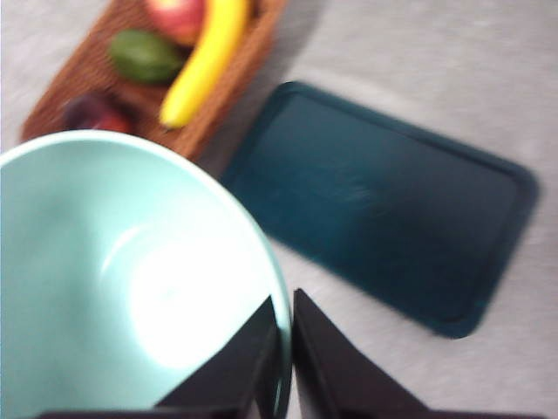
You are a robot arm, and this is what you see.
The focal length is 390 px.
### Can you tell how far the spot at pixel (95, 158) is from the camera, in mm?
131

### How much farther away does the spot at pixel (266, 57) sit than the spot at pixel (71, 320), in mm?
276

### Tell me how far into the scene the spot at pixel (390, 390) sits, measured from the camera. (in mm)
71

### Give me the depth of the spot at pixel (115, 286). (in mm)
164

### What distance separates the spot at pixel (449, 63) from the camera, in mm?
383

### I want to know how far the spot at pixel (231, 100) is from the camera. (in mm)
410

